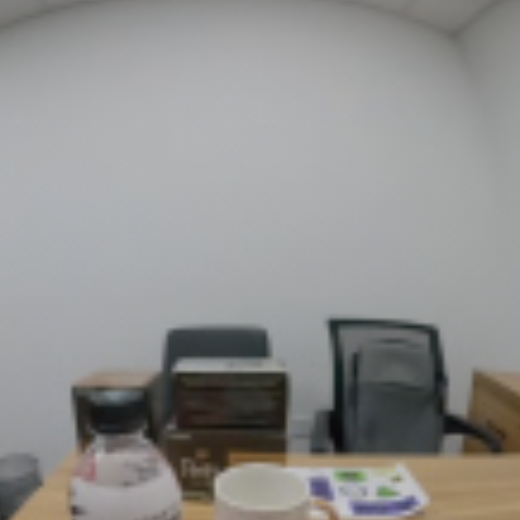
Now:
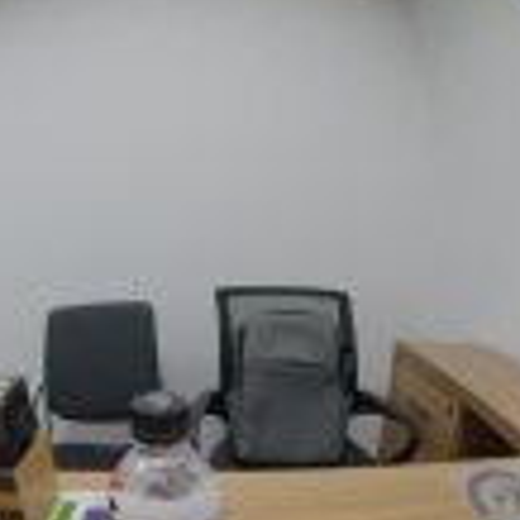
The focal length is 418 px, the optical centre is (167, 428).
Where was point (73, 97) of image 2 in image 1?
[185, 130]
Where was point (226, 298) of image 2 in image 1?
[336, 327]
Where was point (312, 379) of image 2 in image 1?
[414, 401]
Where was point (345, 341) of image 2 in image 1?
[438, 368]
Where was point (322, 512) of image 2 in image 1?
[473, 481]
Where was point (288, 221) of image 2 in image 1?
[379, 261]
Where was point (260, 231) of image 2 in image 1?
[355, 268]
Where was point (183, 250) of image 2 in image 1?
[288, 283]
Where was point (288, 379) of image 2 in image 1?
[395, 399]
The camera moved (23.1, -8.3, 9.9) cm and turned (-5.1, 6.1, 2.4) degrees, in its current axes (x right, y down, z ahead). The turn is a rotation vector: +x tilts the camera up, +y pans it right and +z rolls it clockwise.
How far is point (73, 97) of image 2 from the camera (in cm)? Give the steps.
In image 1: (185, 130)
Lens distortion: too large to triangulate
Depth by eye: about 117.1 cm
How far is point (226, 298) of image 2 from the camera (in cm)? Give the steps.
In image 1: (336, 327)
Lens distortion: too large to triangulate
Depth by eye: about 119.2 cm
